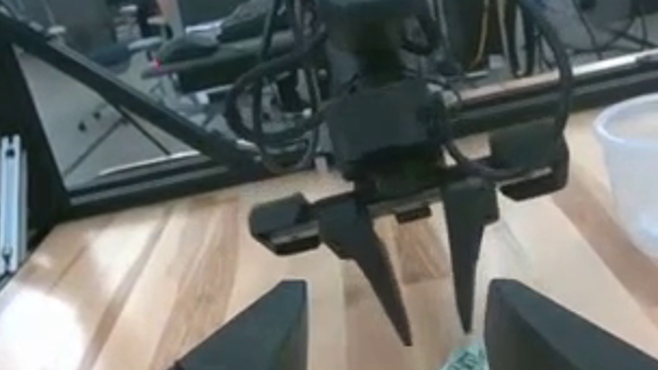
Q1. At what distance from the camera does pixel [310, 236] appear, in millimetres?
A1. Approximately 435 mm.

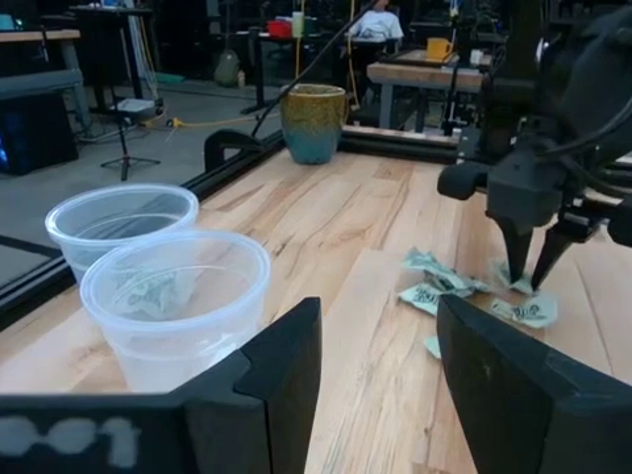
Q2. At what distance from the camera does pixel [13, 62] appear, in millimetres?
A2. Approximately 3323 mm.

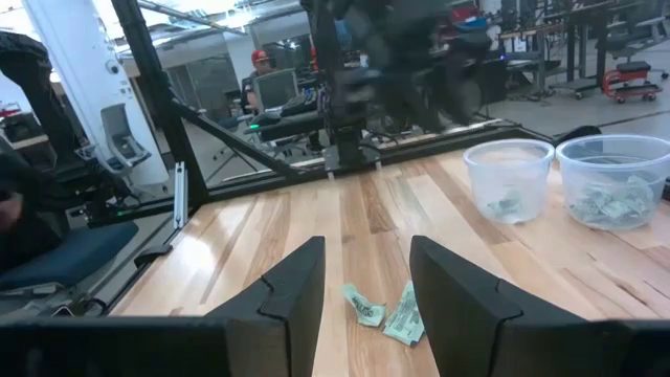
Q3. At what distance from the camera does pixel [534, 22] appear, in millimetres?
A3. Approximately 3627 mm.

